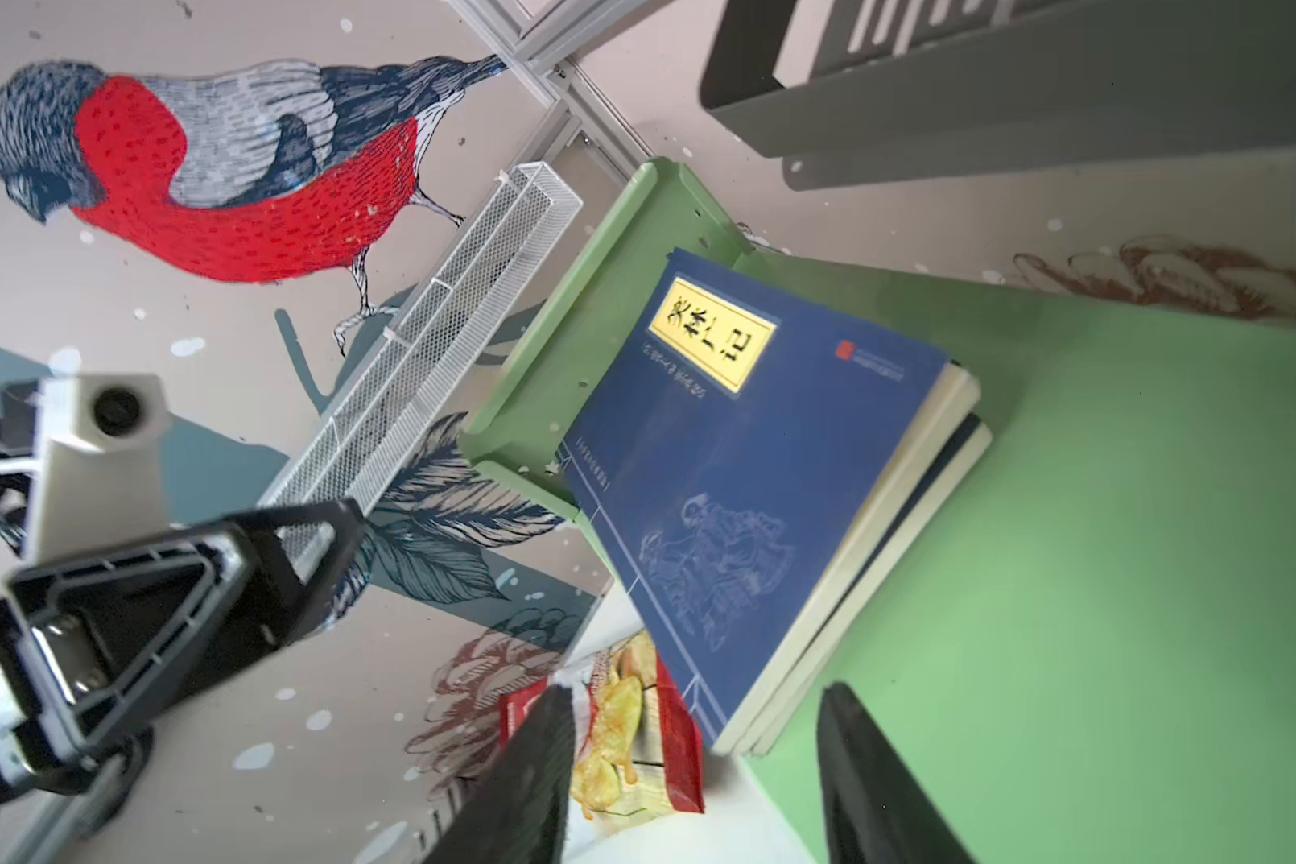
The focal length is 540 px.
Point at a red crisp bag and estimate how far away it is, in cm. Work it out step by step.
Position in the image: (641, 741)
Opposite edges: (565, 667), (642, 822)
Size in the image = √((642 - 565)² + (822 - 667)²) = 173 px
Actual size ≈ 17.1 cm
Depth = focal length · actual size / size in the image = 540 · 17.1 / 173 = 53.4 cm
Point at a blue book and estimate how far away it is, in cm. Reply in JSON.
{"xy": [765, 425], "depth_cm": 19.9}
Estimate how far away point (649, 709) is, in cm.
51.4
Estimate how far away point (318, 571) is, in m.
0.25
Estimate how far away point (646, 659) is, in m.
0.55
